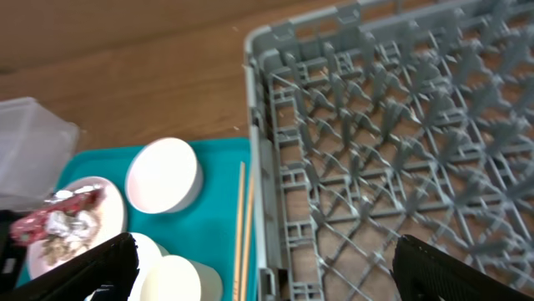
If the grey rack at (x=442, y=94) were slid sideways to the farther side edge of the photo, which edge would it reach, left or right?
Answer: left
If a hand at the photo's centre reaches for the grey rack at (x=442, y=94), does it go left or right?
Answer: right
